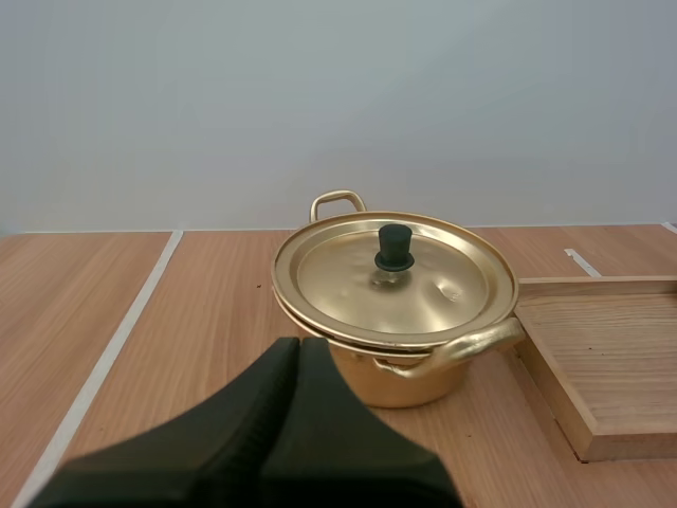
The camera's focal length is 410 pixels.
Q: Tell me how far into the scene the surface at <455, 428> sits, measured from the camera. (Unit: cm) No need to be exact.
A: Depth: 26 cm.
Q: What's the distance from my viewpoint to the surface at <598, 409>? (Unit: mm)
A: Maybe 266 mm.
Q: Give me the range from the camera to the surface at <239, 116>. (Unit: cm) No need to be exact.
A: Roughly 43 cm from the viewpoint.
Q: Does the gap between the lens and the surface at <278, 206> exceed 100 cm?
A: No
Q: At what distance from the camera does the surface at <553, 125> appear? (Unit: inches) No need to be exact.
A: The depth is 18 in.
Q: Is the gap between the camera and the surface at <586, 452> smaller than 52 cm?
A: Yes
